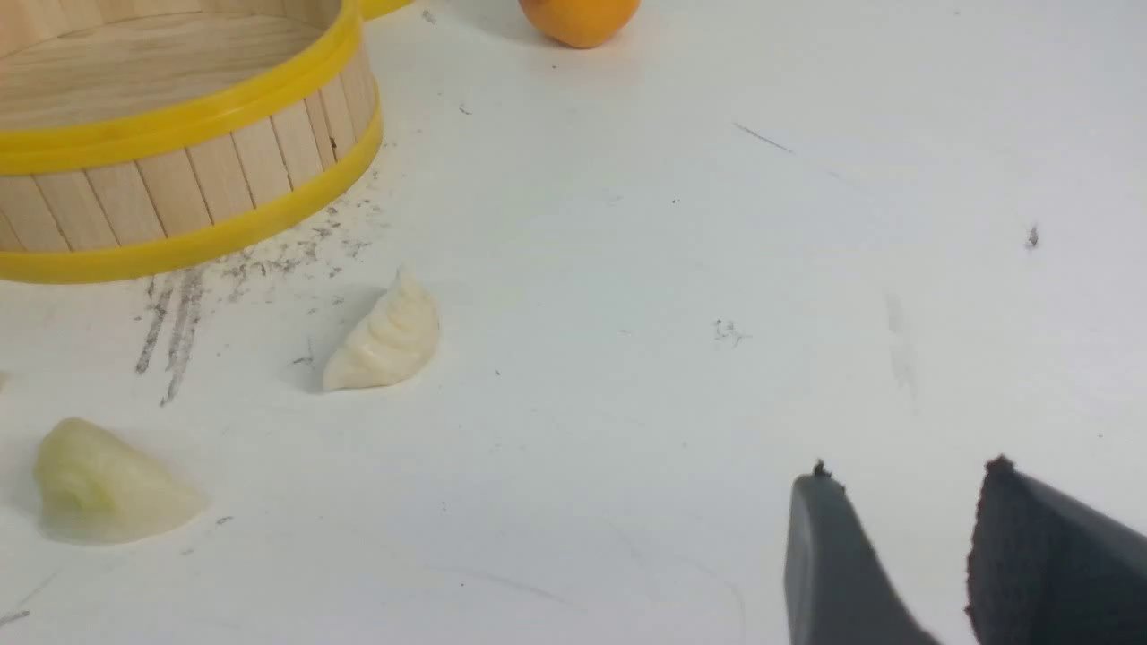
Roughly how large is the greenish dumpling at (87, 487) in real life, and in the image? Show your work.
Actual size ≈ 4.6 cm
Edge pixels: (36, 458), (164, 532)
Apparent size = √((164 - 36)² + (532 - 458)²) = 148 px
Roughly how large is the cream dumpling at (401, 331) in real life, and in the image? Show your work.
Actual size ≈ 4.5 cm
Edge pixels: (355, 389), (430, 296)
Apparent size = √((430 - 355)² + (389 - 296)²) = 119 px
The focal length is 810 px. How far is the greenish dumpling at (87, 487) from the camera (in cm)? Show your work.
Depth = focal length × actual size / apparent size = 810 × 4.6 / 148 = 25.2 cm
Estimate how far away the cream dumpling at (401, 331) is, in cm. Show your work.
Depth = focal length × actual size / apparent size = 810 × 4.5 / 119 = 30.6 cm
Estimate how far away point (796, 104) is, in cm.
44.4
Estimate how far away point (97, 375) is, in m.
0.30
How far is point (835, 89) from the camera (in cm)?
45.5
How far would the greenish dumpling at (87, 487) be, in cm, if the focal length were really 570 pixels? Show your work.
Depth = focal length × actual size / apparent size = 570 × 4.6 / 148 = 17.7 cm
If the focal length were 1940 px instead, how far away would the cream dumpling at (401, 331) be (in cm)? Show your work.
Depth = focal length × actual size / apparent size = 1940 × 4.5 / 119 = 73.4 cm
